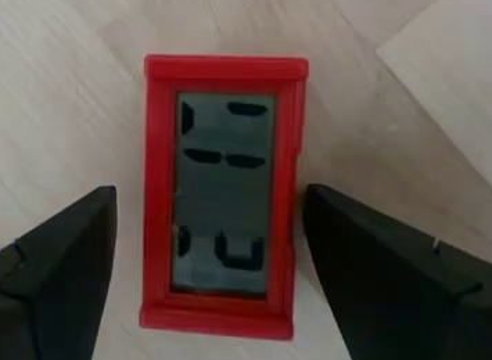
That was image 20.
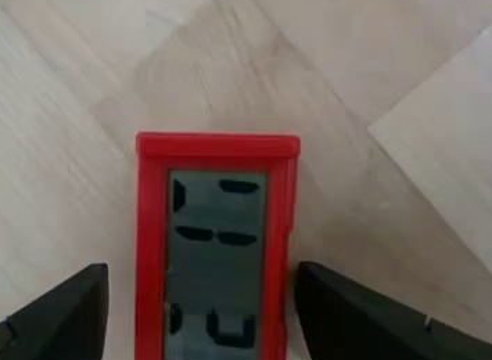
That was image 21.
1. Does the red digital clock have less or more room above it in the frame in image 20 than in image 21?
less
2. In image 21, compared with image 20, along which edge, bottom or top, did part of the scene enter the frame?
top
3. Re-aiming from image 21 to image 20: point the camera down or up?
down
